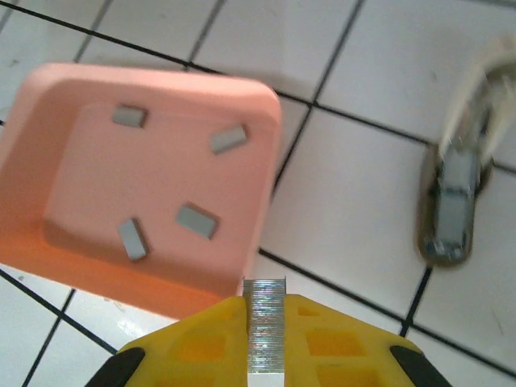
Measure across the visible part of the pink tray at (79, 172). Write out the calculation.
True size ≈ 13.5 cm
Opposite edges: (121, 300), (148, 70)
Size in the image = √((148 - 121)² + (300 - 70)²) = 232 px
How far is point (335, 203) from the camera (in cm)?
19.3
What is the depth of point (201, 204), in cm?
21.0
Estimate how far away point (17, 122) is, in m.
0.213
